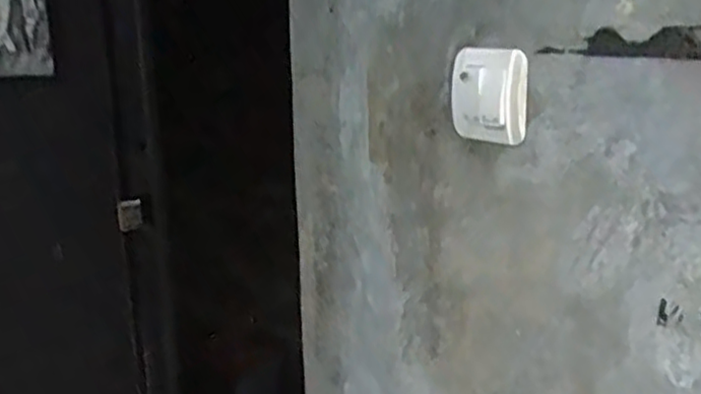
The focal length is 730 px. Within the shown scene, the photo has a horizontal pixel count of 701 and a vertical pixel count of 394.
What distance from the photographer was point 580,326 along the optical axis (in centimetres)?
60.4

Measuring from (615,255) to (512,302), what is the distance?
12.5 cm

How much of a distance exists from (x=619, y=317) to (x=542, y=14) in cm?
24.9

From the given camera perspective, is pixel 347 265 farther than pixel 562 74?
Yes

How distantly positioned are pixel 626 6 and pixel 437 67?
0.208 meters

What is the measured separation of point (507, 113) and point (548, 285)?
0.152 m

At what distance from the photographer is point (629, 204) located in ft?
1.784

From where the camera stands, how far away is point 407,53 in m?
0.753

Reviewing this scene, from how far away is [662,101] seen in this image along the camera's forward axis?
1.677 feet

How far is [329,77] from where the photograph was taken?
2.841 ft

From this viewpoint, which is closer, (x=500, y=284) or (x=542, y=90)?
(x=542, y=90)

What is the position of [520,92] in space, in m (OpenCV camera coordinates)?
(0.144, -0.088, 0.618)

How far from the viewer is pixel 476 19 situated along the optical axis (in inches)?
26.02

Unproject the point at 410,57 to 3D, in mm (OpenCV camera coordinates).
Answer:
(62, -143, 748)

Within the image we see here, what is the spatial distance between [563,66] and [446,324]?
0.295 meters

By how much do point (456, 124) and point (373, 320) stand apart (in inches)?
11.62

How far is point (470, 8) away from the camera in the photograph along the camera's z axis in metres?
0.667

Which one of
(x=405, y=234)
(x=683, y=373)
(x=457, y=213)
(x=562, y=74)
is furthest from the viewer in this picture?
(x=405, y=234)

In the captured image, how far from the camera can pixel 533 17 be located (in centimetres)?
59.9

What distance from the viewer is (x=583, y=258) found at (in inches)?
23.10

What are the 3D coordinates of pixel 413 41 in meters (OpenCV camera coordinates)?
(0.064, -0.158, 0.740)

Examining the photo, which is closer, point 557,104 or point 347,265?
point 557,104

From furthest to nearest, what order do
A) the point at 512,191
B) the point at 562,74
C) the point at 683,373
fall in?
the point at 512,191
the point at 562,74
the point at 683,373
